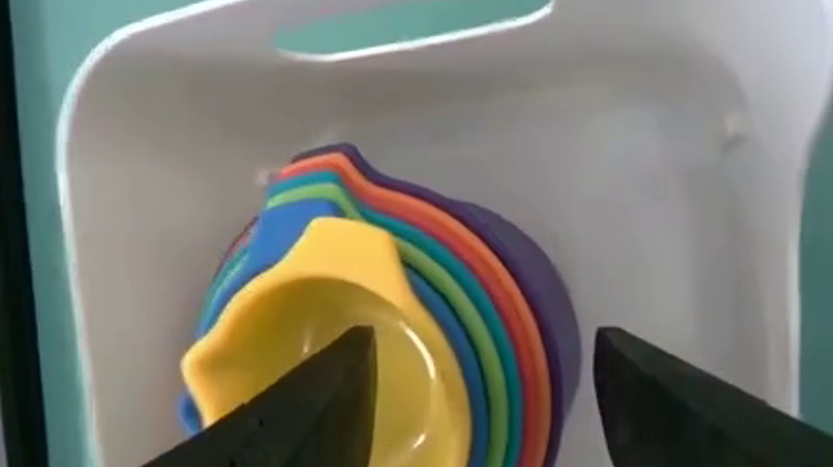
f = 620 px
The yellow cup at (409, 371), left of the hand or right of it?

Should be left.

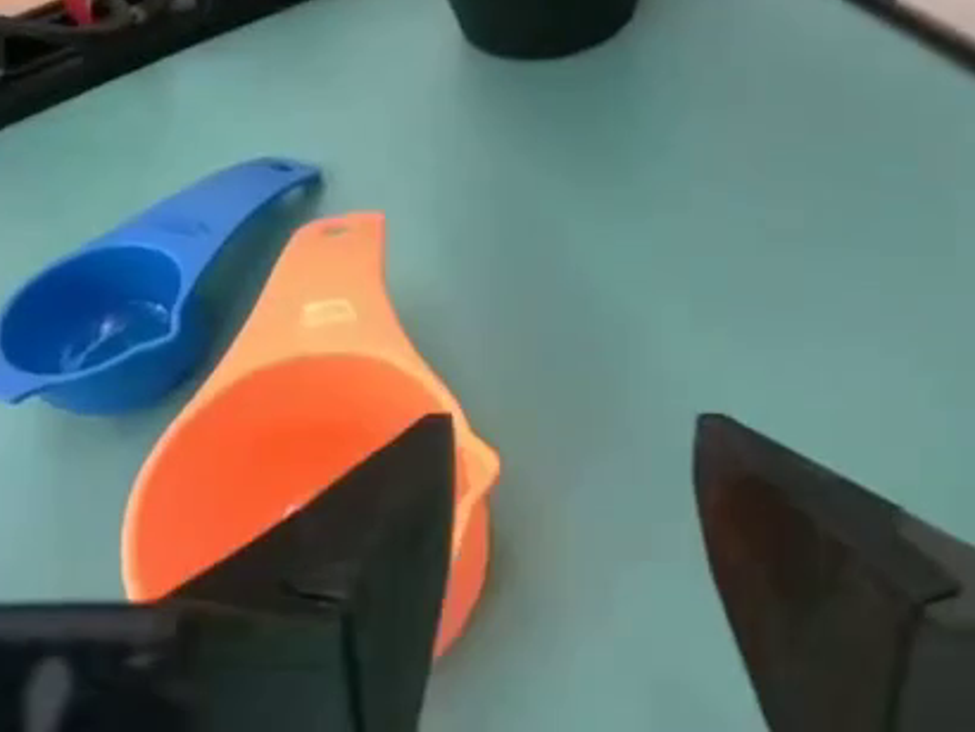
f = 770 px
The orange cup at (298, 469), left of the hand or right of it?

Should be left.

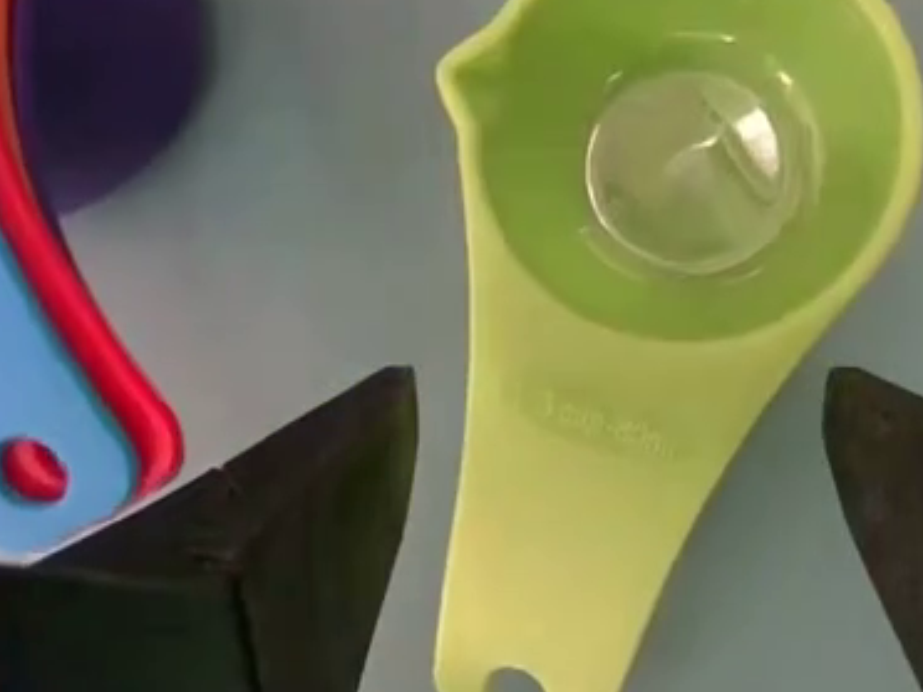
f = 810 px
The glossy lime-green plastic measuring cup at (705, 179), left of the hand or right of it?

Should be right.

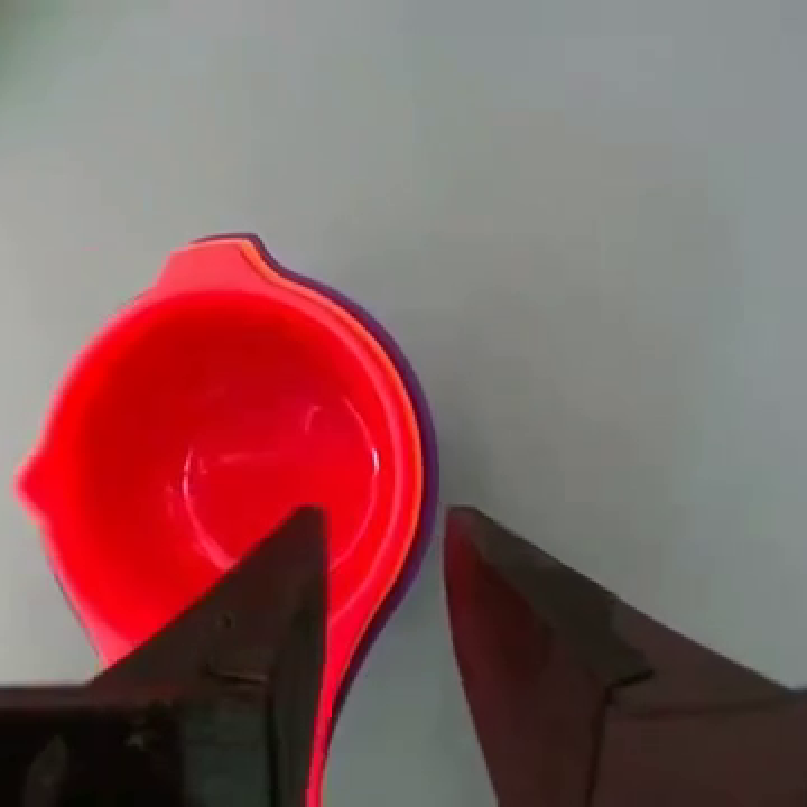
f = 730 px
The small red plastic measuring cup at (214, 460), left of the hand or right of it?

Should be left.

